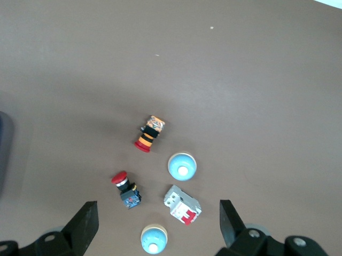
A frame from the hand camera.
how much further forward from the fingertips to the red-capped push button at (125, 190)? 28.7 cm
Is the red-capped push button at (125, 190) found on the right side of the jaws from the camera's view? No
